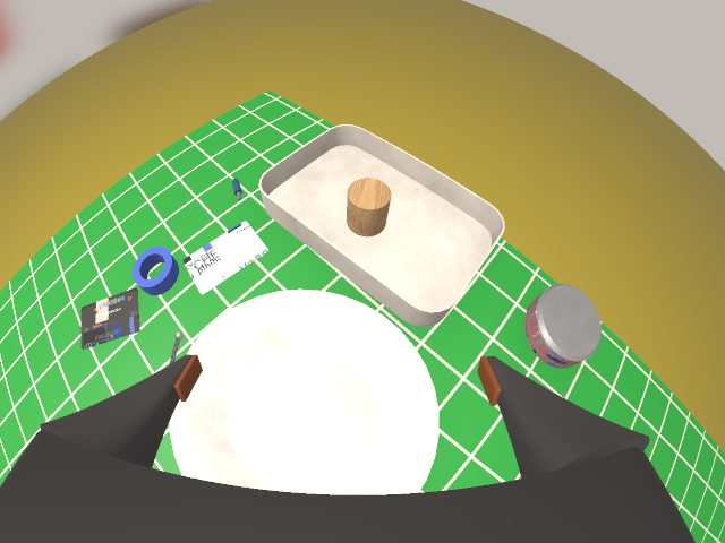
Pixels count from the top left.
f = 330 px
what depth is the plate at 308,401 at Roughly 26.8 centimeters.
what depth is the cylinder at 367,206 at Roughly 31.7 centimeters.
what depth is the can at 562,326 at Roughly 28.1 centimeters.
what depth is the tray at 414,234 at Roughly 36.1 centimeters.
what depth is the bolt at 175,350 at Roughly 27.8 centimeters.
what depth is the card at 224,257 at Roughly 33.6 centimeters.
